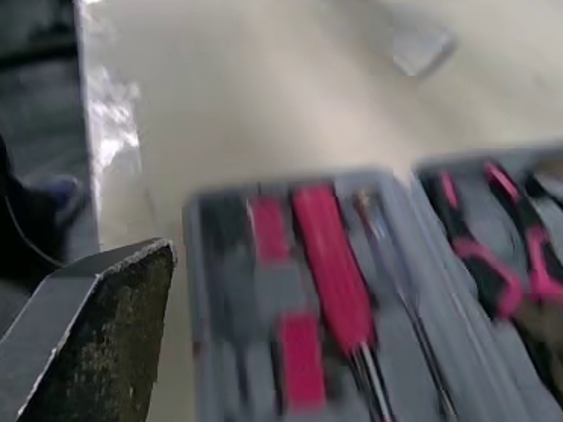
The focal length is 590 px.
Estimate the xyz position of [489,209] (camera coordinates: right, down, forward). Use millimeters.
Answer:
(114, -1, 315)

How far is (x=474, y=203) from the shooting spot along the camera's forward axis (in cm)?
32.0

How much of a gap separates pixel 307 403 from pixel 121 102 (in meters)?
0.271

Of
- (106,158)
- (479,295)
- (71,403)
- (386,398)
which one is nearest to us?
(71,403)

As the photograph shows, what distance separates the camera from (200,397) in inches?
9.42

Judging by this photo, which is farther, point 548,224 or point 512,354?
point 548,224

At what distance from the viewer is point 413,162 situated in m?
0.359

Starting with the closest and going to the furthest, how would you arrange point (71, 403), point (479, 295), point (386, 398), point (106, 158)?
point (71, 403), point (386, 398), point (479, 295), point (106, 158)

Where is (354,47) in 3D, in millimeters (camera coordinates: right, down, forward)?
(57, -127, 459)

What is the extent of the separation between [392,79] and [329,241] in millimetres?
180

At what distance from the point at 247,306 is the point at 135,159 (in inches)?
5.73

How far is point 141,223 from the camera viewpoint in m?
0.336

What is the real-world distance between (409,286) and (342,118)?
0.502 ft

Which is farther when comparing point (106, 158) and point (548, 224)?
point (106, 158)

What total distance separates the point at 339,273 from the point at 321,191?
0.186 feet

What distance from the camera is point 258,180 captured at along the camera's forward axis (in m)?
0.357

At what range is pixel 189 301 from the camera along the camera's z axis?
277mm

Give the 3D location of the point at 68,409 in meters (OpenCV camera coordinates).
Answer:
(-0.023, 0.021, 0.064)

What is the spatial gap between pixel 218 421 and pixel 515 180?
0.208m

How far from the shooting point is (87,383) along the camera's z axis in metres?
0.068

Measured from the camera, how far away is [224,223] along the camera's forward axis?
31.8 centimetres

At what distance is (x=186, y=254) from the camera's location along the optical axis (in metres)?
0.298

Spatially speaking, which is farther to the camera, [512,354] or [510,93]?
[510,93]
